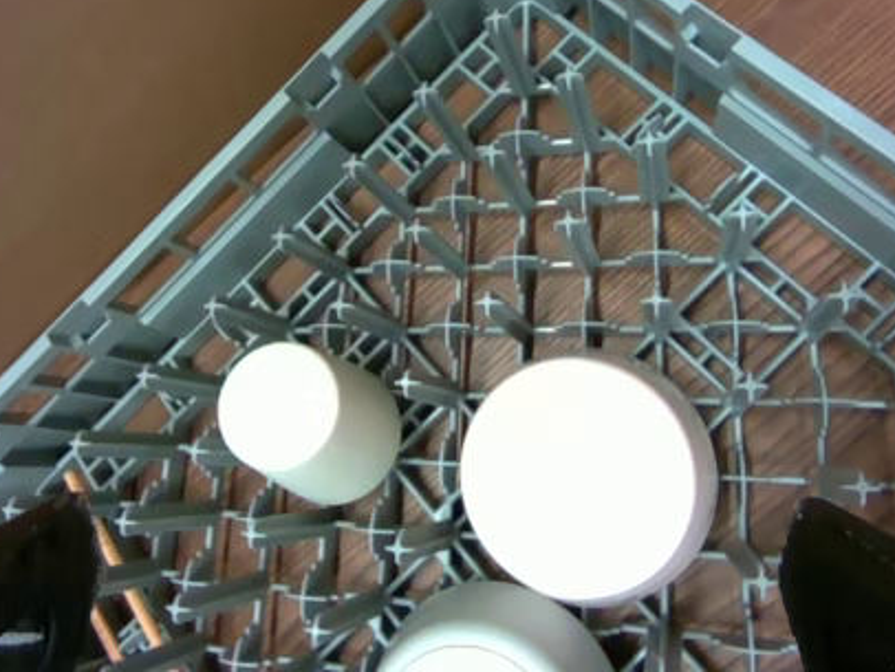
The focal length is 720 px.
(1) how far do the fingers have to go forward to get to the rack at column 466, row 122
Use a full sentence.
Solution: For the fingertips to be even with the rack at column 466, row 122, the arm must advance 0.362m.
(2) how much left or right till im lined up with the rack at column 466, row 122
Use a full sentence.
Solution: The off-center distance of the rack at column 466, row 122 from the gripper centerline is 0.015m to the right.
